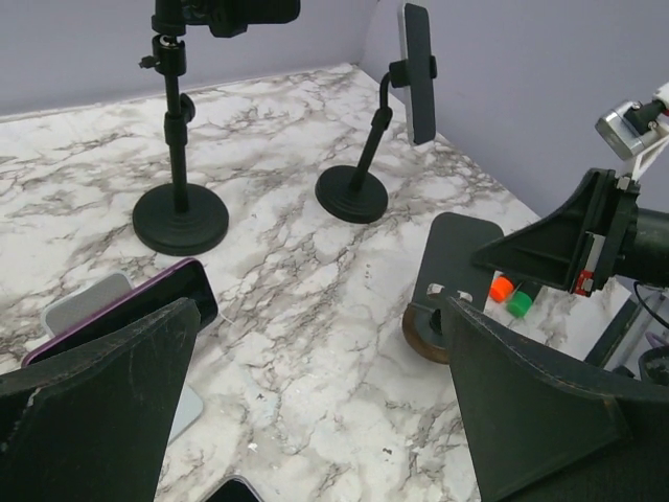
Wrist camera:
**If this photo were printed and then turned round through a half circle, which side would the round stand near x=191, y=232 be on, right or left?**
Right

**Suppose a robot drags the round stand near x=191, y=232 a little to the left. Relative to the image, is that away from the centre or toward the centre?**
Away from the centre

